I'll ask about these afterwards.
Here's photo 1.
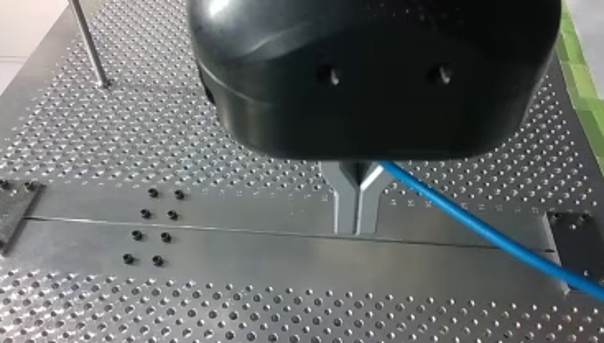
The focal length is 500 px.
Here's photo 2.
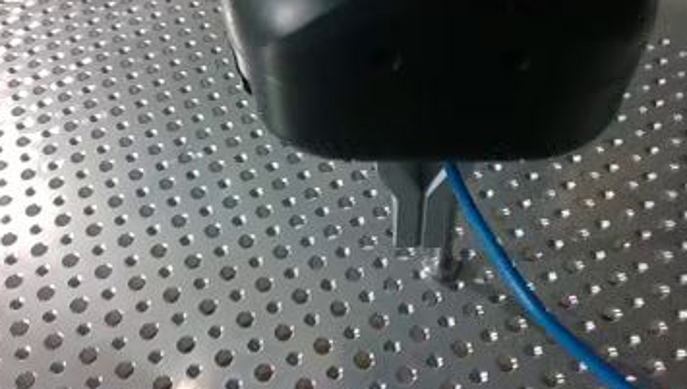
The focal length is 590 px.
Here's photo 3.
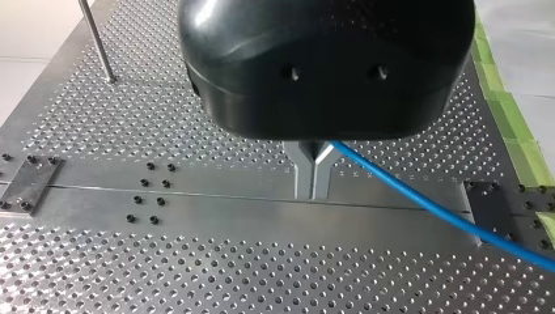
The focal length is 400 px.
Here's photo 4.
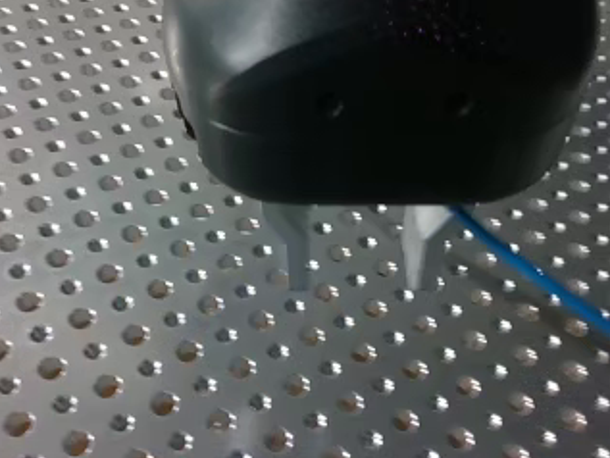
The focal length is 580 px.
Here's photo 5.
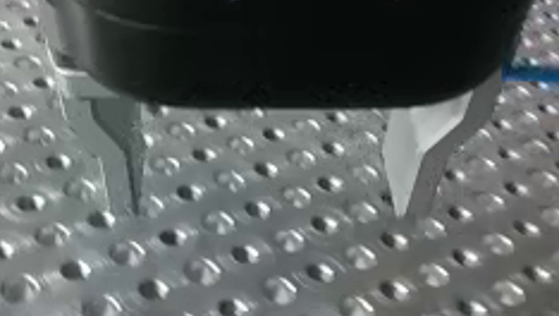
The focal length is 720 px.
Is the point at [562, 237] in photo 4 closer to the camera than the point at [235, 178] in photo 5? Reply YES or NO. NO
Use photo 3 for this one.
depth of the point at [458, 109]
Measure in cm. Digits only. 67.1
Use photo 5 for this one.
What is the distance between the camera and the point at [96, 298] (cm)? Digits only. 17.0
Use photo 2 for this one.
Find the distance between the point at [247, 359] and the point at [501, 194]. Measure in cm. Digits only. 15.6
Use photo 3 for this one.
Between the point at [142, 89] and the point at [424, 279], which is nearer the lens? point at [424, 279]
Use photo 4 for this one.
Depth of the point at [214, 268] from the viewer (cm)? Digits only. 22.9
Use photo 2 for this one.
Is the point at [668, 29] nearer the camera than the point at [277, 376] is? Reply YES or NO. NO
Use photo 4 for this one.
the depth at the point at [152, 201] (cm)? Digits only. 24.6
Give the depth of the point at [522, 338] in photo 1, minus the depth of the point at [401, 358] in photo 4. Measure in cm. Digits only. 24.0
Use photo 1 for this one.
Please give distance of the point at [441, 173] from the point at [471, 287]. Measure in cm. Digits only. 15.7
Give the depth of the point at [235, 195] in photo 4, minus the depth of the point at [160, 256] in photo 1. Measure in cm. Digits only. -27.2
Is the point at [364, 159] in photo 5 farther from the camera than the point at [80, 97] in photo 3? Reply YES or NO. NO
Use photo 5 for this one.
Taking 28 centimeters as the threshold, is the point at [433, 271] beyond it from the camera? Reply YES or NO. NO
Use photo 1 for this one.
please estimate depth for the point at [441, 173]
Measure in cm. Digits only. 60.2
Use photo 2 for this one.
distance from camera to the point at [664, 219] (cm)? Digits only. 29.7
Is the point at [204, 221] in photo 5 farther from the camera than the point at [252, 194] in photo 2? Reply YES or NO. NO
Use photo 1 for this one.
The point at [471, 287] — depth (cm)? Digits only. 49.4
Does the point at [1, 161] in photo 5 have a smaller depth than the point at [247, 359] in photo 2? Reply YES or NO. YES
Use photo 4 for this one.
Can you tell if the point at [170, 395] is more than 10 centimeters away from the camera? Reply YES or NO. YES
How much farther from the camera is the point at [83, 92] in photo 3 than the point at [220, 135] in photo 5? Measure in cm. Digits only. 44.7
